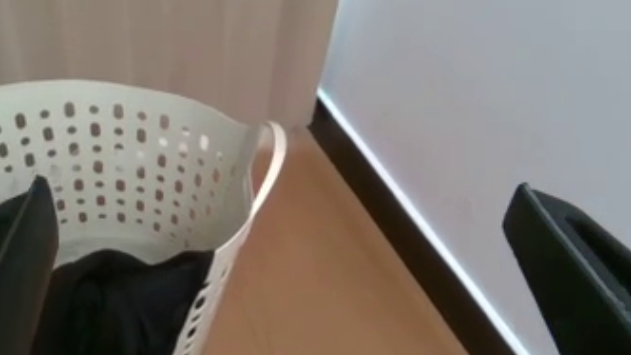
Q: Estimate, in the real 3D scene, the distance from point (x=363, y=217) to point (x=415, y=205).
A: 5.2 in
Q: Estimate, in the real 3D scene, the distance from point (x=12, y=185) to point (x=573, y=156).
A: 29.2 in
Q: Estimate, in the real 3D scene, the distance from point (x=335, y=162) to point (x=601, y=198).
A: 23.3 in
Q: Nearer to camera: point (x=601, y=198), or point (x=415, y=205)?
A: point (x=601, y=198)
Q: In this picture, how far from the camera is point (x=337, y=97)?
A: 49.1 in
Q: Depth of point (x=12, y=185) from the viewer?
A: 32.8 in
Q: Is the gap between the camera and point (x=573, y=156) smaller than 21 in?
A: no
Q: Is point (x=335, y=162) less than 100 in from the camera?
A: yes
